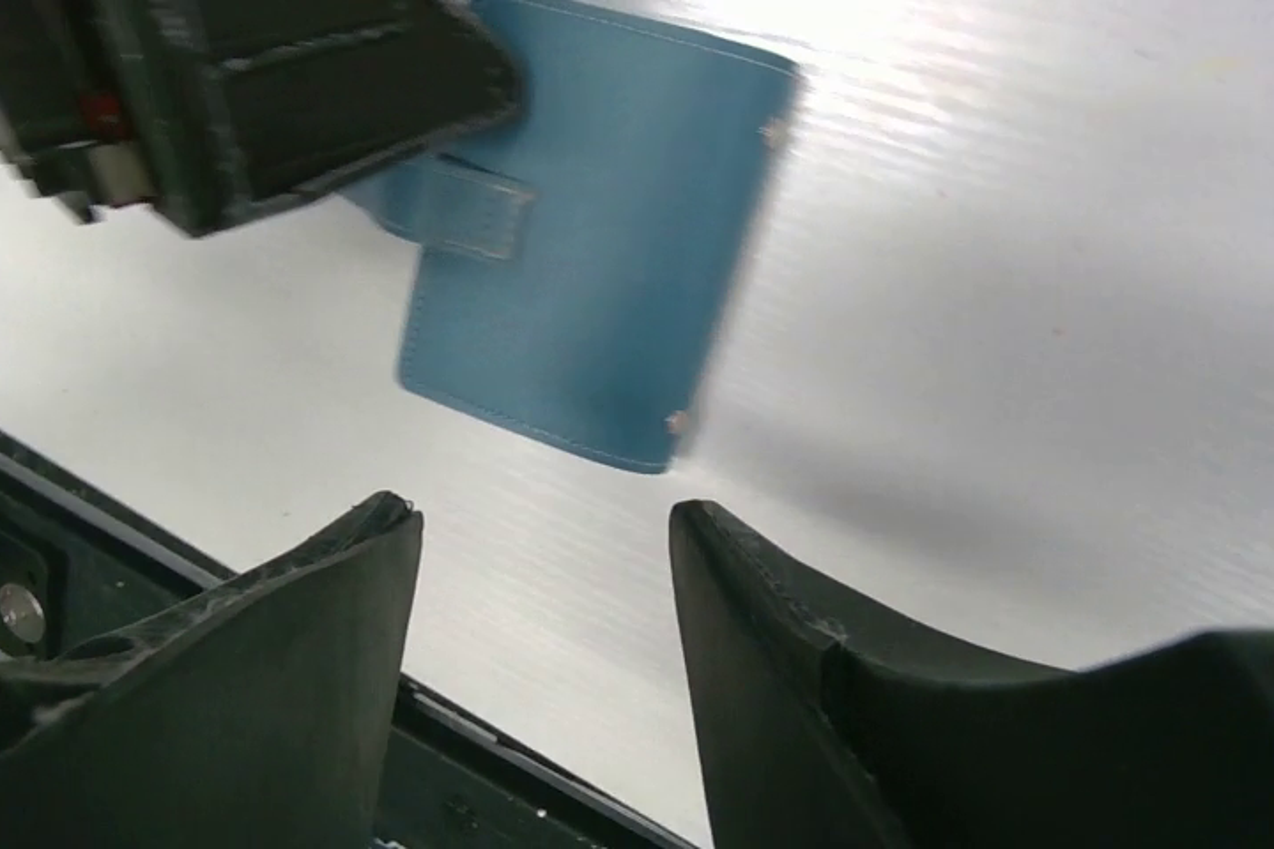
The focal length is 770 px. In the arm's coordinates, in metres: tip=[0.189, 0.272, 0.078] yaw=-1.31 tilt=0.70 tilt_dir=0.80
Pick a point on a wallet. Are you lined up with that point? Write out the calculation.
Wallet: at (579, 213)
Spot straight below the gripper: (651, 418)
Offset right in the picture ~ -0.023 m
Offset up in the picture ~ 0.056 m
Picture right, in the arm's axes = (cos(yaw), sin(yaw)) = (cos(-1.31), sin(-1.31)) = (0.258, -0.966)
Picture up, in the arm's axes = (-sin(yaw), cos(yaw)) = (0.966, 0.258)
Move = offset right * picture right + offset up * picture up = -0.023 * (0.258, -0.966) + 0.056 * (0.966, 0.258) = (0.048, 0.037) m
Goal = tip + move = (0.189, 0.272) + (0.048, 0.037) = (0.237, 0.309) m
Length of the move = sqrt(0.048**2 + 0.037**2) = 0.061 m
Lined up (within 0.02 m)? 0.061 >= 0.02, so no
